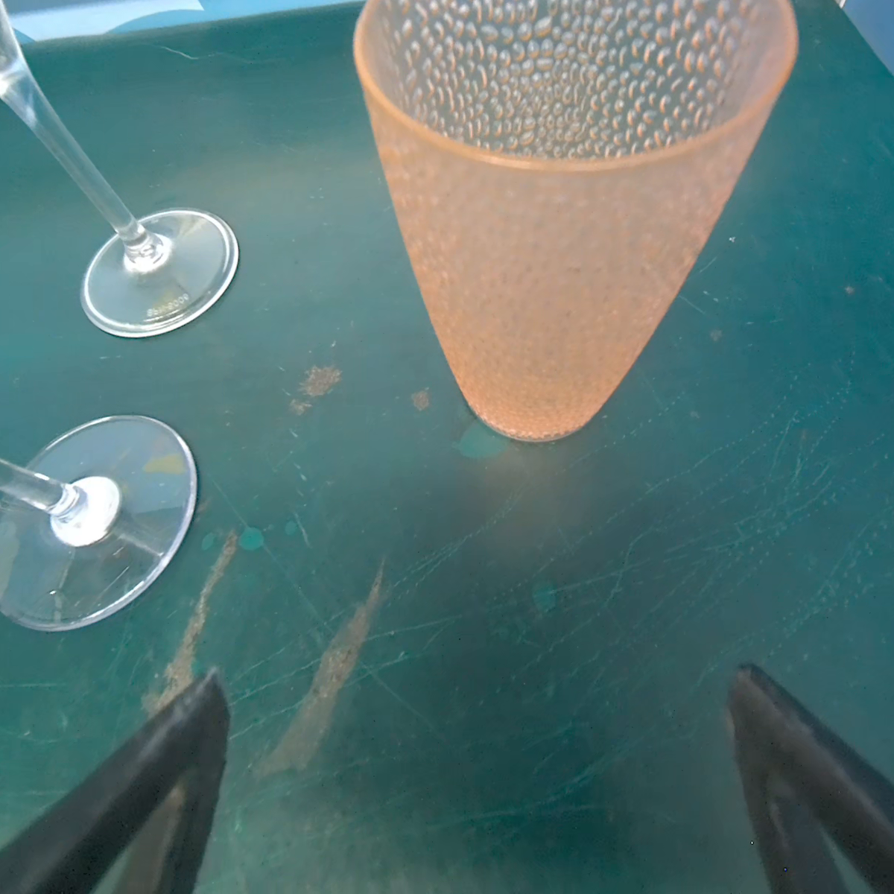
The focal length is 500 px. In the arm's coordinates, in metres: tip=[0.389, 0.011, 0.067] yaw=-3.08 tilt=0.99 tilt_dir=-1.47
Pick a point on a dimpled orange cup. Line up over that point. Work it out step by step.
Dimpled orange cup: at (560, 232)
Where the gripper would land: (472, 701)
Gap right in the picture: about 0.020 m
Gap up in the picture: about 0.065 m
Picture right, in the arm's axes = (cos(yaw), sin(yaw)) = (cos(-3.08), sin(-3.08)) = (-0.998, -0.062)
Picture up, in the arm's axes = (-sin(yaw), cos(yaw)) = (0.062, -0.998)
Move = gap right * picture right + gap up * picture up = 0.020 * (-0.998, -0.062) + 0.065 * (0.062, -0.998) = (-0.016, -0.066) m
Goal = tip + move = (0.389, 0.011) + (-0.016, -0.066) = (0.373, -0.055) m
Distance to move = sqrt((-0.016)^2 + (-0.066)^2) = 0.068 m
Lined up before moving (within 0.02 m)? 0.068 >= 0.02, so no
